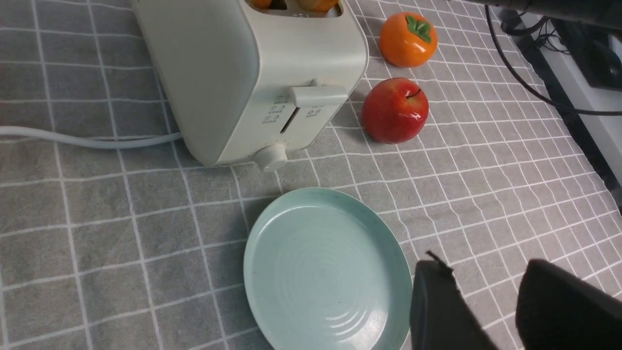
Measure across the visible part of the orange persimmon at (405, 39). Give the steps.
Actual span: about 8.3 cm
Opposite edges: (379, 39), (437, 39)
Apparent span = 437 - 379 = 58 px
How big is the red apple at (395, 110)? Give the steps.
Actual span: about 8.0 cm
Opposite edges: (362, 110), (428, 110)
Apparent span = 428 - 362 = 66 px
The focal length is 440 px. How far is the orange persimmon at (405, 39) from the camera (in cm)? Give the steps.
Distance = focal length * actual span / apparent span = 440 * 8.3 / 58 = 63.0 cm
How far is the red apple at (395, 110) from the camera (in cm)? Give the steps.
Distance = focal length * actual span / apparent span = 440 * 8.0 / 66 = 53.3 cm
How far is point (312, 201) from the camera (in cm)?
46.1
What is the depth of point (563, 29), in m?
1.008
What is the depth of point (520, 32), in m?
0.994
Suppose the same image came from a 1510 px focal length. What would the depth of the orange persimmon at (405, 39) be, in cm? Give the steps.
Distance = focal length * actual span / apparent span = 1510 * 8.3 / 58 = 216.1 cm
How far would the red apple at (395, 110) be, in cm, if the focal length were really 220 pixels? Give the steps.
Distance = focal length * actual span / apparent span = 220 * 8.0 / 66 = 26.7 cm
